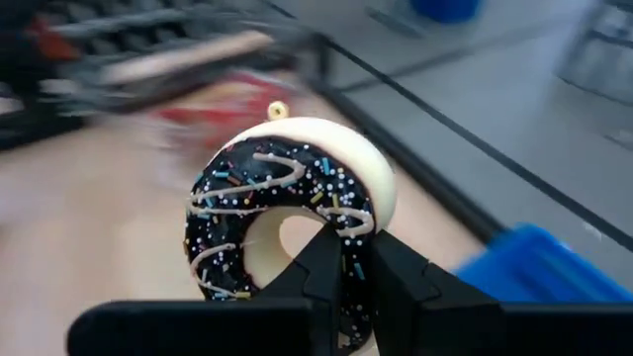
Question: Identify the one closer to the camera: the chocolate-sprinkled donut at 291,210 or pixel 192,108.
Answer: the chocolate-sprinkled donut at 291,210

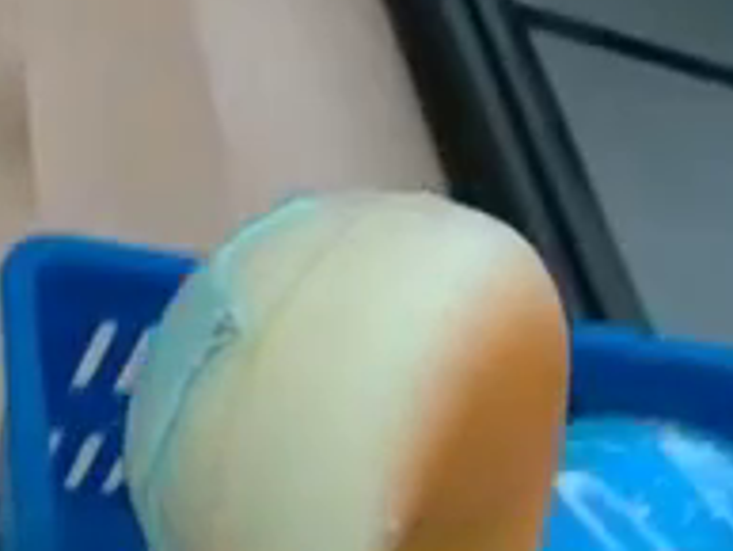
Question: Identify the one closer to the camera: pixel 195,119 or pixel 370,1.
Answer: pixel 195,119

